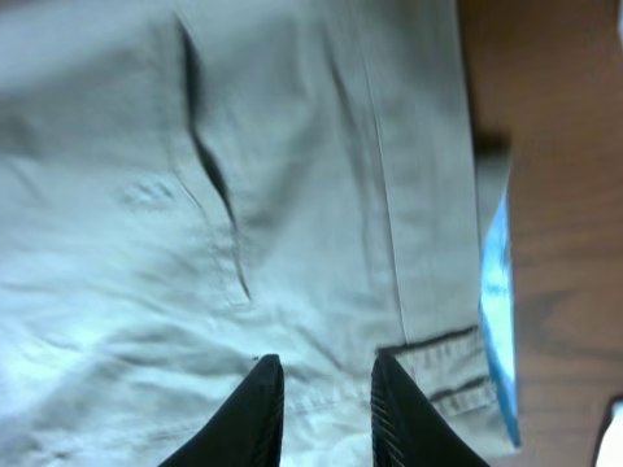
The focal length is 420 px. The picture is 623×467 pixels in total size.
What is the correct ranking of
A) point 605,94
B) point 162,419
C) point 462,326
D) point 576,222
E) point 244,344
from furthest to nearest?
1. point 162,419
2. point 244,344
3. point 462,326
4. point 576,222
5. point 605,94

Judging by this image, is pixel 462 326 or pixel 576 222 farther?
pixel 462 326

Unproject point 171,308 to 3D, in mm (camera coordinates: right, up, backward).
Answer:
(-75, -40, -231)

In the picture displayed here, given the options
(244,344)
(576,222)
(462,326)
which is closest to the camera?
(576,222)

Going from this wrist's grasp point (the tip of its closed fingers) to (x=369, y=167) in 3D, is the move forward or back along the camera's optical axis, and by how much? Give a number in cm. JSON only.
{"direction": "forward", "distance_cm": 9.5}

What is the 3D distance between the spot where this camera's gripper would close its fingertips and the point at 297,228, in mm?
118

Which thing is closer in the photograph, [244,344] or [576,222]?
[576,222]

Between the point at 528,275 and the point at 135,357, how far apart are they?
21.8cm

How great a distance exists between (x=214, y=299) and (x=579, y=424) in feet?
0.697

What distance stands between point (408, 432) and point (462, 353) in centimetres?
17.5

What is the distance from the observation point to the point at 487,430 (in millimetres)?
235

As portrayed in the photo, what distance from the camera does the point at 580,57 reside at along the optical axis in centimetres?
16.2

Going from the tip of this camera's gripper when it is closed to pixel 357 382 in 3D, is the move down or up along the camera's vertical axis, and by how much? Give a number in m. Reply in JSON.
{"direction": "down", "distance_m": 0.049}

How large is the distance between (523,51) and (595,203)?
0.245 feet

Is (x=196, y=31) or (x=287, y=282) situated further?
(x=287, y=282)

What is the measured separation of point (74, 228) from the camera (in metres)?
0.224

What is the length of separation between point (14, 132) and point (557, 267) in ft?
0.887

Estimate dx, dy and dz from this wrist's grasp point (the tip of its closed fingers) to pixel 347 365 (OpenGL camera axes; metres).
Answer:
(0.016, -0.038, -0.136)

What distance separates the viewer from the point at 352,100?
0.181m

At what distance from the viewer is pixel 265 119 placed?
0.621 ft

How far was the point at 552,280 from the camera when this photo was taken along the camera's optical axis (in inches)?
7.80

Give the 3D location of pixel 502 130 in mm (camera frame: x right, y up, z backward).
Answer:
(82, 44, -176)

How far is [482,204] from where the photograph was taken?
189 millimetres

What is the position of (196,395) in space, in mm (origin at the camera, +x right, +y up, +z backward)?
(-68, -96, -253)

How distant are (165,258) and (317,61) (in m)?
0.124

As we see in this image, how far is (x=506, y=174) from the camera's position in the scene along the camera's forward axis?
0.600 ft

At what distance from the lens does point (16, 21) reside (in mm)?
190
